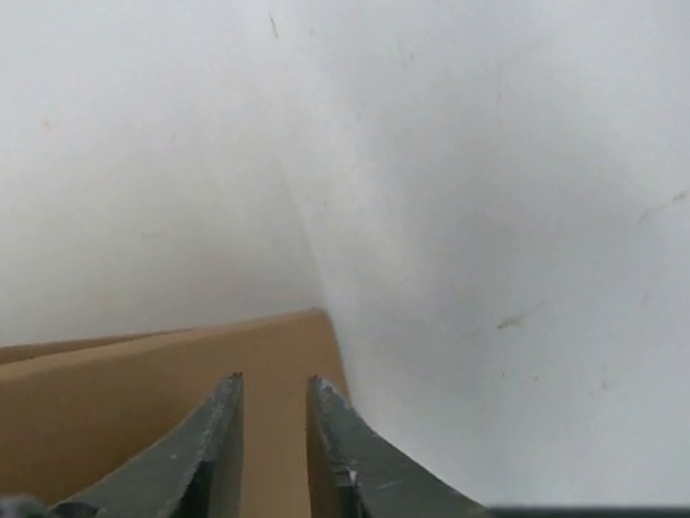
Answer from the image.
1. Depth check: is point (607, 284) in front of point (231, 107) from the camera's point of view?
Yes.
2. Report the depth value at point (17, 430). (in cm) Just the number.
10.4
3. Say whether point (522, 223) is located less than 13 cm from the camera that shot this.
No.
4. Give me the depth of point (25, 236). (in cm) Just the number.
29.2
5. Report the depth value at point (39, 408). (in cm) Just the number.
10.9
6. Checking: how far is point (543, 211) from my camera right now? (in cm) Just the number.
19.4
